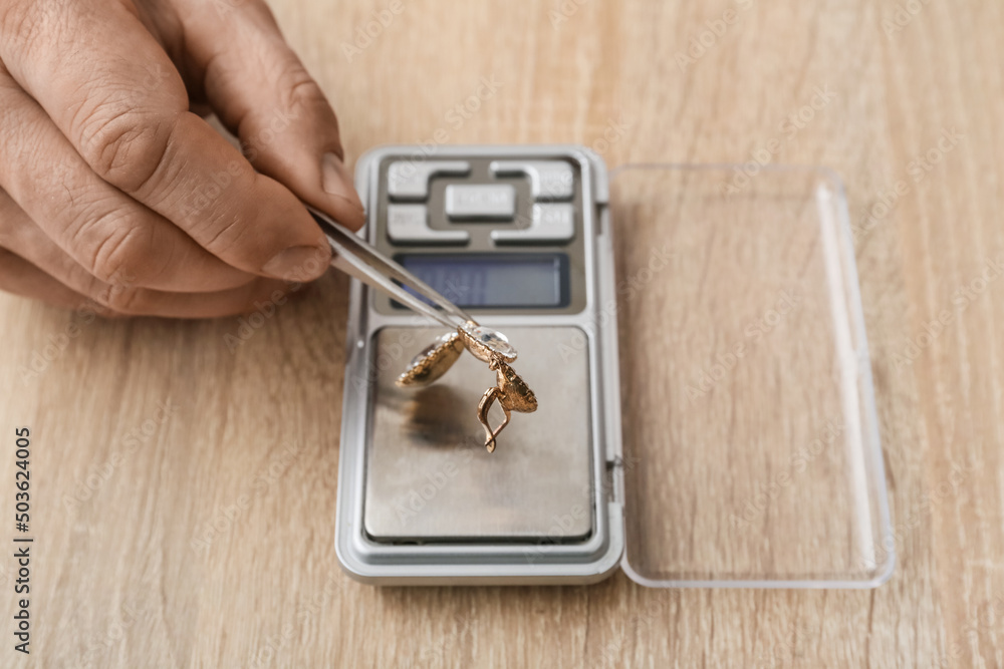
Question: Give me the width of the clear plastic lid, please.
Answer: Roughly 6.3 cm.

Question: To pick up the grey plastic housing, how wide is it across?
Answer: I'd estimate 6.5 cm.

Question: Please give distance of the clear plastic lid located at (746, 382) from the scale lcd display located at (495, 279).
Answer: 6.9 cm or so.

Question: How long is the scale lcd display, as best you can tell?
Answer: Approximately 4.4 cm.

